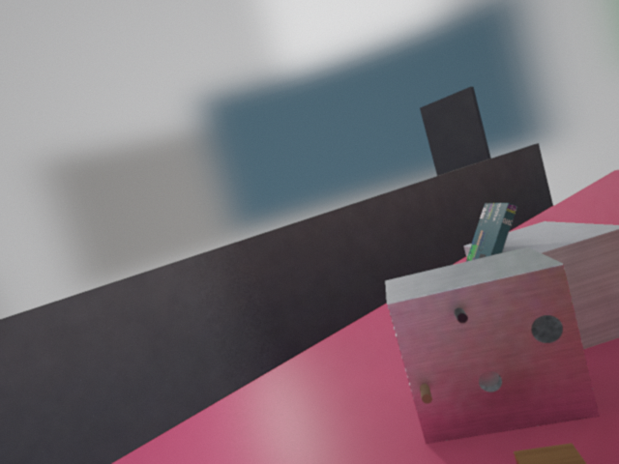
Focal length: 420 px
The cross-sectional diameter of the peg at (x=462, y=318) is 0.008 m.
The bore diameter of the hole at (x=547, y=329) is 0.022 m.
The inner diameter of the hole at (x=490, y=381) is 0.017 m.
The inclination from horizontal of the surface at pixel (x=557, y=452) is 0°.
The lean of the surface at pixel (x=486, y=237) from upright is 34°.
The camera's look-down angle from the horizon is 5°.
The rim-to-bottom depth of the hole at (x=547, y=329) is 0.032 m.
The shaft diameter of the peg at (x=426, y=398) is 0.008 m.
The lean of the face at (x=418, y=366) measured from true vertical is 0°.
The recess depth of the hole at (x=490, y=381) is 0.008 m.
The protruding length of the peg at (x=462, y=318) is 0.012 m.
